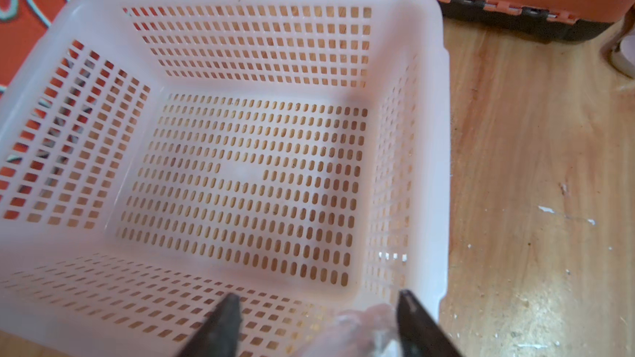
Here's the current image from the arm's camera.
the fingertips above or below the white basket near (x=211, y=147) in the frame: below
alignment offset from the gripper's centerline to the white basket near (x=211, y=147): 12.4cm left and 2.4cm down
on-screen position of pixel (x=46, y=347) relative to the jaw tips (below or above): below
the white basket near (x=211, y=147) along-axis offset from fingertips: 19.8cm
